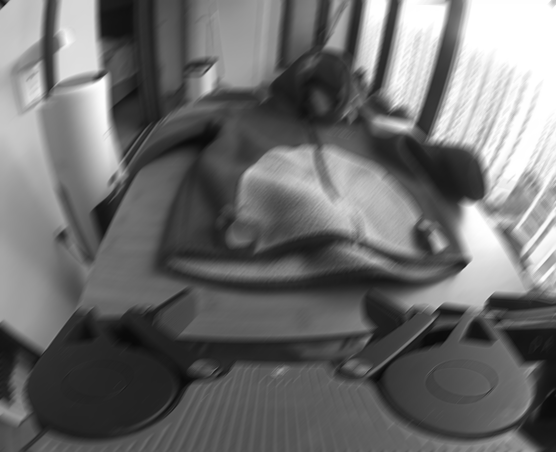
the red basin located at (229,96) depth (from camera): 130.2 cm
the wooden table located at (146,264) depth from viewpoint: 23.8 cm
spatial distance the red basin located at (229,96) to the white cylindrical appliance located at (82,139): 112.9 cm
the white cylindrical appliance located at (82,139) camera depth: 33.5 cm
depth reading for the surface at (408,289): 24.5 cm
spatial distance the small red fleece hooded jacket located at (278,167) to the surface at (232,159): 6.6 cm
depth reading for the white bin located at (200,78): 169.2 cm
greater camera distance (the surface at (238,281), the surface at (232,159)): the surface at (232,159)
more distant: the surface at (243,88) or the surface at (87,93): the surface at (243,88)
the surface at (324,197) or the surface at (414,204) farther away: the surface at (414,204)
